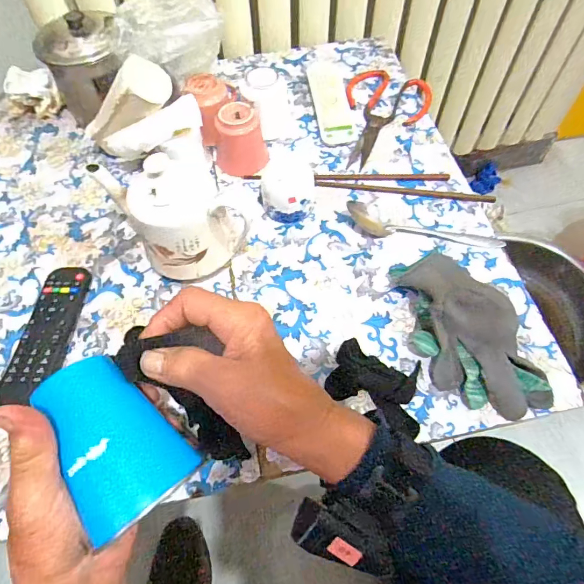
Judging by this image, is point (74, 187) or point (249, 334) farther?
point (74, 187)

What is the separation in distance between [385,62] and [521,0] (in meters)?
0.307

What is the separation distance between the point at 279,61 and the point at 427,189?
12.75 inches

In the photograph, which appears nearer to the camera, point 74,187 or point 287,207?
point 287,207

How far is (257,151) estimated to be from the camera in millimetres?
510

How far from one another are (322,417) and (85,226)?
37.3 centimetres

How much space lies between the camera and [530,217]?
141.0 cm

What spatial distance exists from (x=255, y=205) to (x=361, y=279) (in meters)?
0.157

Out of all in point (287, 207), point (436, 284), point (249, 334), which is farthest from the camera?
point (287, 207)

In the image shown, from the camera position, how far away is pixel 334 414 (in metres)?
0.286

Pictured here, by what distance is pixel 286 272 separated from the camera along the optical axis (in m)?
0.448

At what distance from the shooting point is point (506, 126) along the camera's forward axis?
95.2cm

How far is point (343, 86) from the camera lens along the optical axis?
58.1 cm

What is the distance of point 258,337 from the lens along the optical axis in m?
0.278

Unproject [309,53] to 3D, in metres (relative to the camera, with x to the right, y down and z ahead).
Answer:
(0.027, -0.370, 0.642)

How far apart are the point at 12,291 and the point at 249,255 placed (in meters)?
0.258

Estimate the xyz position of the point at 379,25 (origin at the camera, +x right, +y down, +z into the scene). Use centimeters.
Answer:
(14.4, -43.9, 68.0)

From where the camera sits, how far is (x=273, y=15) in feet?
2.117

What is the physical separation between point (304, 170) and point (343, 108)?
0.157 m

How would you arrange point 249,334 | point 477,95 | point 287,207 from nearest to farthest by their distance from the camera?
point 249,334
point 287,207
point 477,95

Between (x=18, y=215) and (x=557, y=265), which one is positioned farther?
(x=557, y=265)

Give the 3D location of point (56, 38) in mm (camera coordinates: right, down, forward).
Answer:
(-292, -314, 512)

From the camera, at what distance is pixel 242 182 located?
1.687 ft
